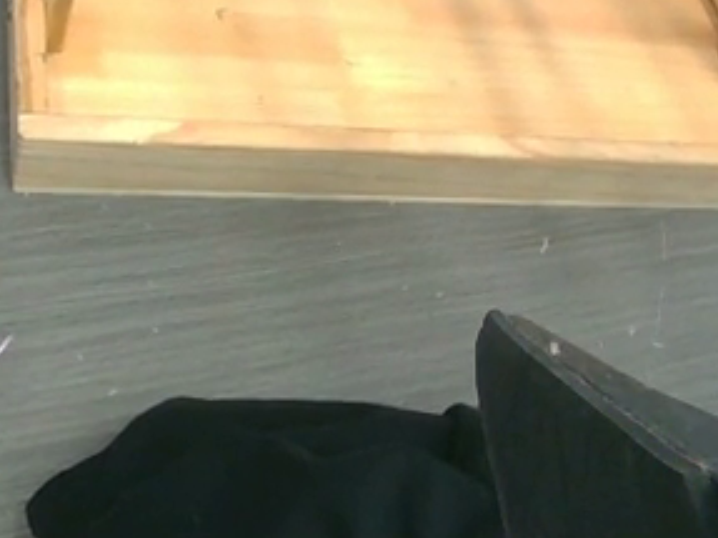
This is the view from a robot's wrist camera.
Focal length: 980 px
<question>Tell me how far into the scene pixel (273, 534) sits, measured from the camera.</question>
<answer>Somewhere near 29.9 centimetres.</answer>
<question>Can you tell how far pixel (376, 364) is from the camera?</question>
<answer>Roughly 55.0 centimetres from the viewpoint.</answer>
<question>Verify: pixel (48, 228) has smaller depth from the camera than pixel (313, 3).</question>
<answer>yes</answer>
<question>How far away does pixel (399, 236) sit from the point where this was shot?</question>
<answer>About 59.9 centimetres from the camera.</answer>
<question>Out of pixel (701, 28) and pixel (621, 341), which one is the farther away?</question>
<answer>It's pixel (701, 28).</answer>
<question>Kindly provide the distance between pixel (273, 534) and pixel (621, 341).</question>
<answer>It's about 37.5 centimetres.</answer>
